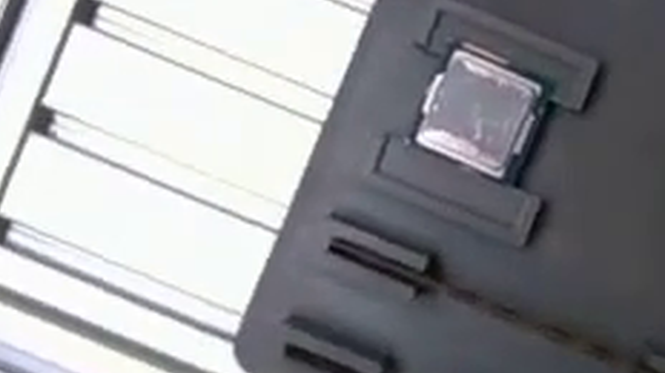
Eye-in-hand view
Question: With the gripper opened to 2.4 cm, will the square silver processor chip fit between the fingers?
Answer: No.

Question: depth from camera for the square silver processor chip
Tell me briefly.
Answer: Roughly 35.8 cm.

